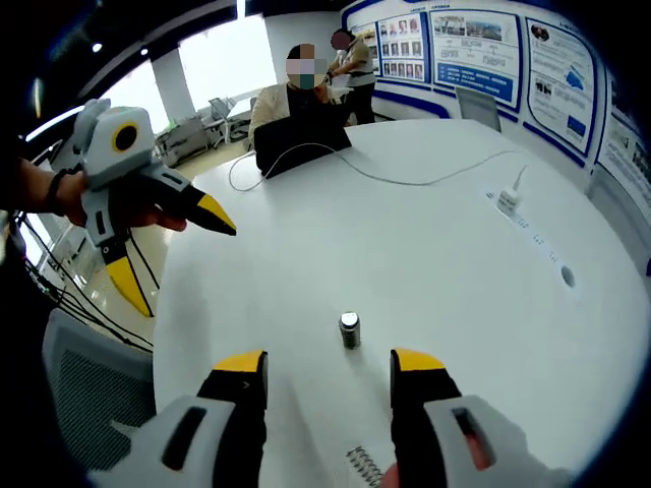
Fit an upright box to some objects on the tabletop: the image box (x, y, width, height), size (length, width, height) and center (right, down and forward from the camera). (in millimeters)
silver metal cylinder: [339, 312, 22, 38]; [15, 13, 58]; [20, 75, 162] mm

